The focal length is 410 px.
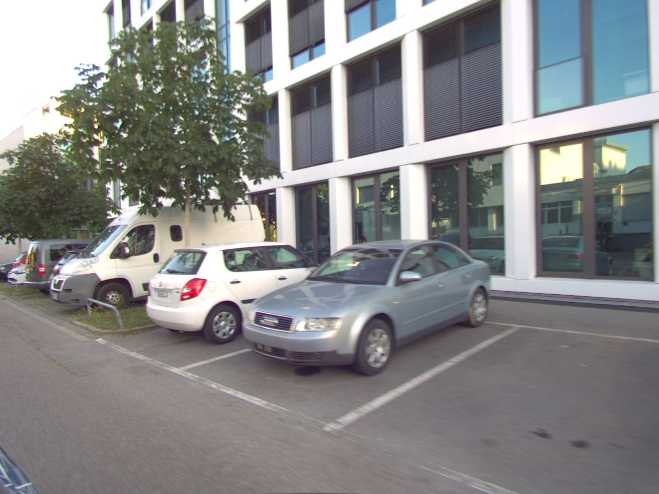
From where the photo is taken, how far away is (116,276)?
9198mm

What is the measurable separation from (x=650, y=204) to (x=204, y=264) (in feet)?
26.8

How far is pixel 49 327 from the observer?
26.3ft

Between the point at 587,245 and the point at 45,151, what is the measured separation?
17835 millimetres

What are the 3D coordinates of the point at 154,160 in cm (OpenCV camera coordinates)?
(-344, -165, 793)

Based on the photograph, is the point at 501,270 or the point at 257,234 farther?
the point at 257,234

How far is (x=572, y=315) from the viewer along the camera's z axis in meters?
7.09

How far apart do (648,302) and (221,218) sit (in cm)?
966

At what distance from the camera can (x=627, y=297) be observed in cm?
789

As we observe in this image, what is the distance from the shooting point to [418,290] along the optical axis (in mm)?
5214

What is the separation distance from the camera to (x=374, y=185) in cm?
1232

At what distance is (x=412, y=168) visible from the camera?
36.3ft

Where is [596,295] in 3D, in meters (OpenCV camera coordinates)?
(5.21, 0.93, 8.24)

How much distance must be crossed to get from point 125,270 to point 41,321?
1975 millimetres

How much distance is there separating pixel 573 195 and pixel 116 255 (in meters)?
10.1

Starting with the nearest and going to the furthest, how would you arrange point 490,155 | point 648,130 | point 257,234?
point 648,130
point 490,155
point 257,234

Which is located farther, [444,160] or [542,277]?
[444,160]

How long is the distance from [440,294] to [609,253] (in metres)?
5.14

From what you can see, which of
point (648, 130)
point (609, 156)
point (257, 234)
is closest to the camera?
point (648, 130)

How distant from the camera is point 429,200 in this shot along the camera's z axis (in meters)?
11.1

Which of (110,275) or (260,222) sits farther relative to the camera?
(260,222)

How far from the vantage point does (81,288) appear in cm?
879

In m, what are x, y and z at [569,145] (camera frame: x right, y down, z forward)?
(5.06, -2.09, 8.88)
